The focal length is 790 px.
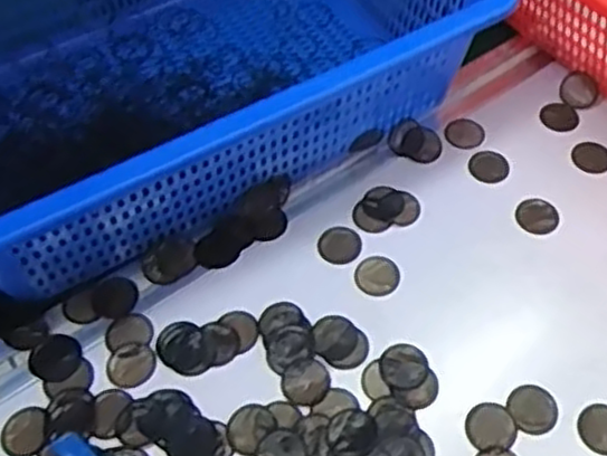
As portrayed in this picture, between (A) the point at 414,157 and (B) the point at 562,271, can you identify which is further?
(A) the point at 414,157

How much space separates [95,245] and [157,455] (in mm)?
122

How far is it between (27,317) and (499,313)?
11.05 inches

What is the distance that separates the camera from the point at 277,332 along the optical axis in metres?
0.480

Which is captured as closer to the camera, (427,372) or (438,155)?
(427,372)

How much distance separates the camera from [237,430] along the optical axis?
450mm

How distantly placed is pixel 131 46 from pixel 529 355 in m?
0.382

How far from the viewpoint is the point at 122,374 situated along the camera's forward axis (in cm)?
47.0

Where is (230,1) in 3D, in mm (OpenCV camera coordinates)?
(-61, -189, 654)

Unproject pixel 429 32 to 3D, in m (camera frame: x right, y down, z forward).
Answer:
(0.074, -0.114, 0.452)

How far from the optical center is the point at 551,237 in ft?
1.670

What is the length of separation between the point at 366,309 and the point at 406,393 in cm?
5.8

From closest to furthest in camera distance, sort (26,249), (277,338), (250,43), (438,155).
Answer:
(26,249), (277,338), (438,155), (250,43)

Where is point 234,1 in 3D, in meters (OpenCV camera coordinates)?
(-0.058, -0.189, 0.654)

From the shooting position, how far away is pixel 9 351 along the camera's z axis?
482 millimetres

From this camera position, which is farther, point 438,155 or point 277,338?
point 438,155

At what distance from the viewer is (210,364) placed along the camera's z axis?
18.60 inches

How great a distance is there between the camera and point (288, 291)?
49.3 cm

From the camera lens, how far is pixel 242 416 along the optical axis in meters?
0.453

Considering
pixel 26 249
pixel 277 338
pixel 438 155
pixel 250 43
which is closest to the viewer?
pixel 26 249

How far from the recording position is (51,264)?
46.5cm

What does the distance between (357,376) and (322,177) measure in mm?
147

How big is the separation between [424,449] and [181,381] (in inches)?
5.54
